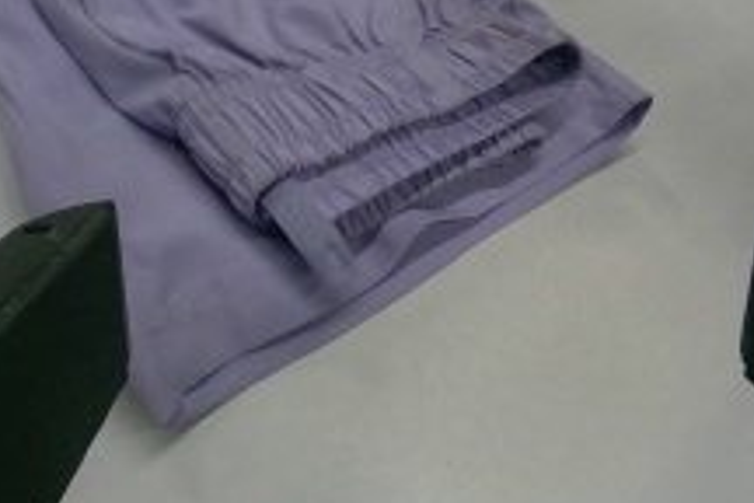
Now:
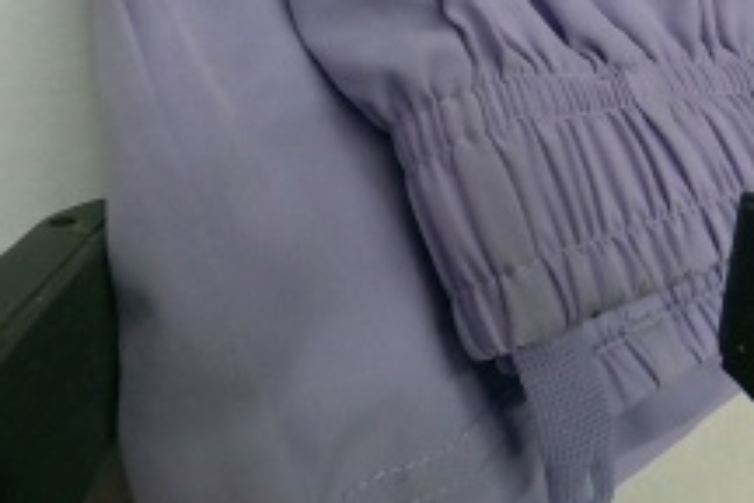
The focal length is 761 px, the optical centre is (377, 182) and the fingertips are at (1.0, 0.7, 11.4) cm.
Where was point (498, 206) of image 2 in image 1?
[225, 135]
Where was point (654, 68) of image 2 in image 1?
[321, 64]
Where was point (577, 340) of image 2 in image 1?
[298, 189]
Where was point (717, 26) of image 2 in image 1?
[369, 36]
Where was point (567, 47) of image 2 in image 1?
[262, 68]
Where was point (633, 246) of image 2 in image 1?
[318, 138]
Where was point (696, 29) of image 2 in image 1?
[349, 41]
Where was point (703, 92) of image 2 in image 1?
[357, 67]
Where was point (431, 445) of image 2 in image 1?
[232, 262]
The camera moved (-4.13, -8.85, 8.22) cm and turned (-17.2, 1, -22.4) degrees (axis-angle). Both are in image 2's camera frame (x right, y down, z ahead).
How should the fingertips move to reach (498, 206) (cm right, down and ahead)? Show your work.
Match in image 1: (225, 135)
Lens distortion: small
Without the rotation = (225, 135) rotated by (17.2, -1, 22.4) degrees = (278, -164)
Disparity in y = -164 - 206 = -370 px
Pixels from centre = -164 - 182 = -346 px
Depth = (focal length × move down - pixels from centre × move ahead) / disparity = (761 × (-8.85) - (-346) × 8.22) / (-370) = (-6734.85 - (-2844.12)) / (-370) = -3890.73 / (-370) = 10.5 cm
Right of the camera = (x - centre x) × depth / focal length = (498 - 377) × 10.5 / 761 = 1.7 cm
Down from the camera = (y - centre y) × depth / focal length = (206 - 182) × 10.5 / 761 = 0.3 cm
Offset = (right, down, depth) - fingertips = (1.7, 0.3, 10.5) - (1.0, 0.7, 11.4) = (0.7, -0.4, -0.9) cm
Is that point where the fingertips would close? yes
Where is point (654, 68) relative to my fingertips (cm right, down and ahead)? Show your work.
Match in image 1: (321, 64)
Lens distortion: small
Without the rotation = (321, 64) rotated by (17.2, -1, 22.4) degrees = (403, -201)
Disparity in y = -201 - 68 = -269 px
Pixels from centre = -201 - 182 = -383 px
Depth = (focal length × move down - pixels from centre × move ahead) / disparity = (761 × (-8.85) - (-383) × 8.22) / (-269) = (-6734.85 - (-3148.26)) / (-269) = -3586.59 / (-269) = 13.3 cm
Right of the camera = (x - centre x) × depth / focal length = (654 - 377) × 13.3 / 761 = 4.8 cm
Down from the camera = (y - centre y) × depth / focal length = (68 - 182) × 13.3 / 761 = -2.0 cm
Offset = (right, down, depth) - fingertips = (4.8, -2.0, 13.3) - (1.0, 0.7, 11.4) = (3.8, -2.7, 1.9) cm
Is that point where the fingertips would close? no
